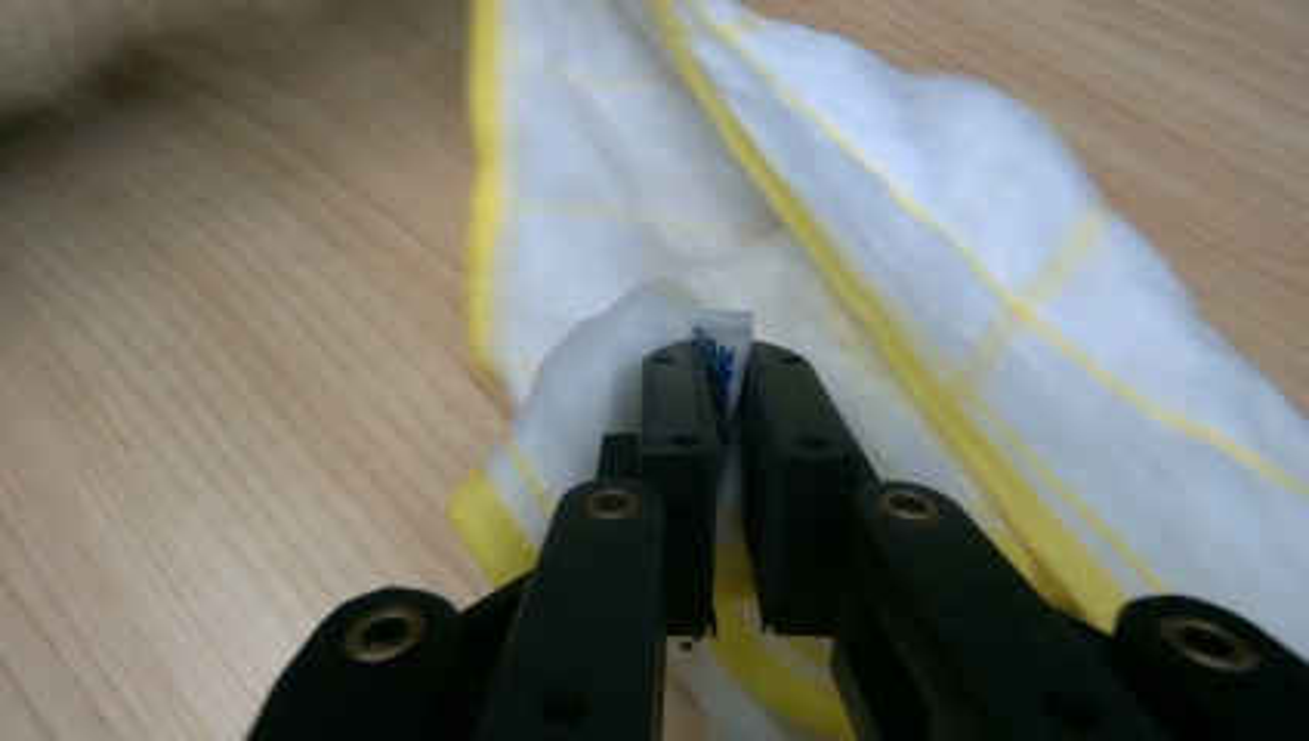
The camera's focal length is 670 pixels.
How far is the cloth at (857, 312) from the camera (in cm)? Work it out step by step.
Real size ≈ 18.1 cm
Endpoints: (472, 277), (1228, 347)
Apparent size = √((1228 - 472)² + (347 - 277)²) = 759 px
Depth = focal length · real size / apparent size = 670 · 18.1 / 759 = 16.0 cm
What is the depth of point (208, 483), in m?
0.15
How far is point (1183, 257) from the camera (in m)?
0.17
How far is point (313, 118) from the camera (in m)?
0.20
